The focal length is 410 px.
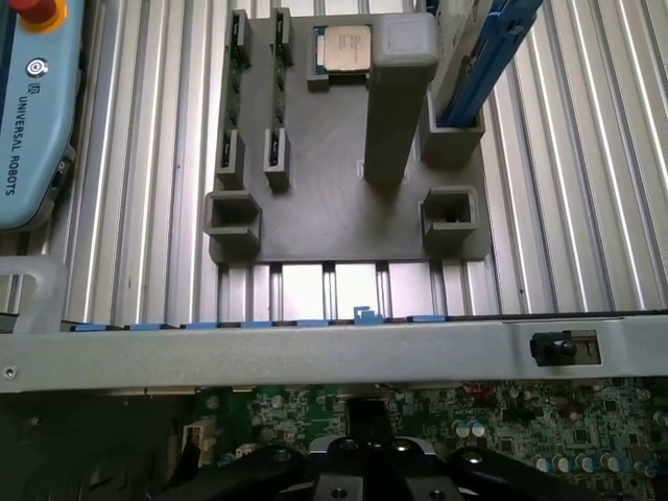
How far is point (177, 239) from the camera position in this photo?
1.042ft

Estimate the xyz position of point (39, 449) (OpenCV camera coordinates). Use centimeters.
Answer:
(-10.2, 6.7, 14.1)

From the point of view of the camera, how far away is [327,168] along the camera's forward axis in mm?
321

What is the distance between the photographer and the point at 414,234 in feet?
1.001

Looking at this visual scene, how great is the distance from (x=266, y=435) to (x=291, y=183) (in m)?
0.180

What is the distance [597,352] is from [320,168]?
24.0cm

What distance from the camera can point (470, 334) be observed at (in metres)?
0.120

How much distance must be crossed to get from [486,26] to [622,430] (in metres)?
0.247

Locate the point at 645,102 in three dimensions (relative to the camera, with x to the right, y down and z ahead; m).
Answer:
(0.258, -0.126, 0.335)

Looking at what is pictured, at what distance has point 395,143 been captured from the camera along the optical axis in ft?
0.862

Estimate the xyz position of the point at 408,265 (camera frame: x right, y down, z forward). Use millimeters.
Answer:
(56, 8, 304)

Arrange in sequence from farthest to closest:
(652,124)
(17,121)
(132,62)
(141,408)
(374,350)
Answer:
1. (132,62)
2. (652,124)
3. (17,121)
4. (141,408)
5. (374,350)

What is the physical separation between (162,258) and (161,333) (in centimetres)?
20.5

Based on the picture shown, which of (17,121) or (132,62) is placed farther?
(132,62)

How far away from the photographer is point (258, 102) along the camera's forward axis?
13.20 inches

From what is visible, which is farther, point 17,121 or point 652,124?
point 652,124

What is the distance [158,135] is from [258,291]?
16.2 centimetres

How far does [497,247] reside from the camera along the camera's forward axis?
1.006 ft

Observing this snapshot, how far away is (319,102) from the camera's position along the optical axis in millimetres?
335

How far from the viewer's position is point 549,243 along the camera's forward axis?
1.005 ft

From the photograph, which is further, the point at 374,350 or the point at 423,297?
the point at 423,297

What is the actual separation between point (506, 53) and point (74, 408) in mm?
261

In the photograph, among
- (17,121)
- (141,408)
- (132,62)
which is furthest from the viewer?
(132,62)
